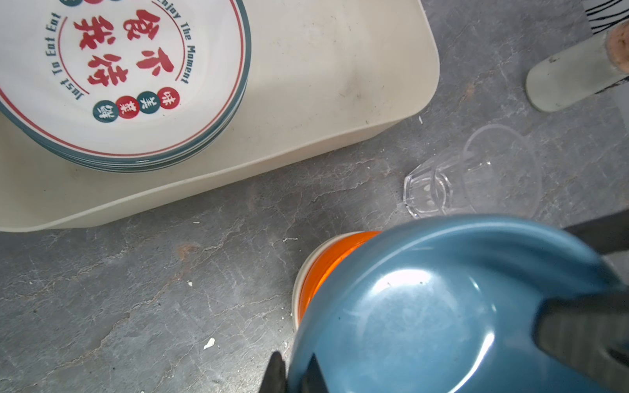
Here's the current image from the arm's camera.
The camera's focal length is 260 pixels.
Which has the larger distance to the camera, the spot at <500, 86> or the spot at <323, 123>?
=> the spot at <500, 86>
I'd like the distance from the camera to the spot at <35, 122>.
=> around 17.9 cm
what is distance of the spot at <231, 227> to the camera
=> around 24.8 cm
Straight-line distance, the spot at <35, 122> to the spot at <462, 392>?
=> around 30.7 cm
